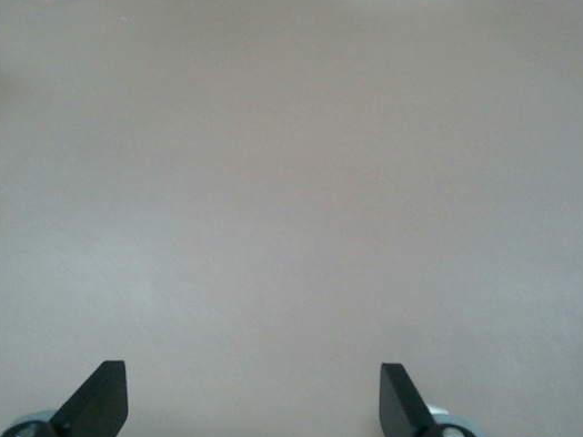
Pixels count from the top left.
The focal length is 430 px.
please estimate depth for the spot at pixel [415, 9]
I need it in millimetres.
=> 477 mm or so.
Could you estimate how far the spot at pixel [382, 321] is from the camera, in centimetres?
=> Close to 36.3 cm.
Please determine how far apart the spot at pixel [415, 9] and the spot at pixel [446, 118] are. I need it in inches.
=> Looks like 5.7 in.
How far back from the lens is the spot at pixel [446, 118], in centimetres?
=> The spot at pixel [446, 118] sits about 42.2 cm away.
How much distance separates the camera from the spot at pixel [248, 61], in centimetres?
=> The spot at pixel [248, 61] sits about 49.1 cm away.
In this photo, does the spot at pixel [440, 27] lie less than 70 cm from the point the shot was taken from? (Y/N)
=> Y
